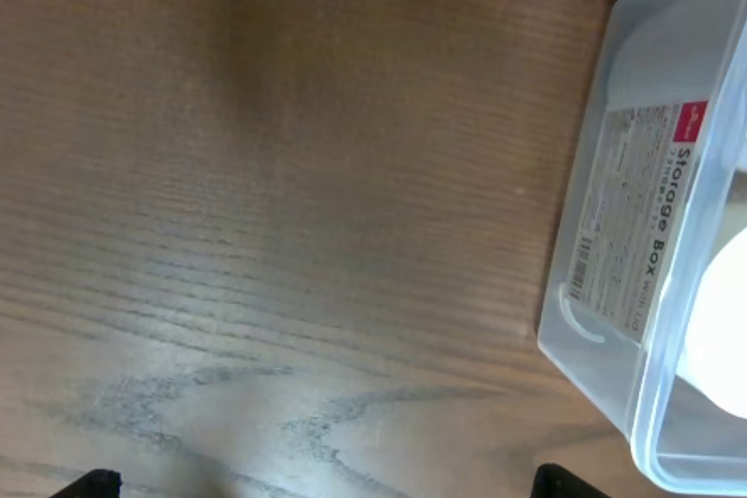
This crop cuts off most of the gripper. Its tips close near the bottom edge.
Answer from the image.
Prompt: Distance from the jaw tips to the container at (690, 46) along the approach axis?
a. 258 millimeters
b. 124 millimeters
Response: b

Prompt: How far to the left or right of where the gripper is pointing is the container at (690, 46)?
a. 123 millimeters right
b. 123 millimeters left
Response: a

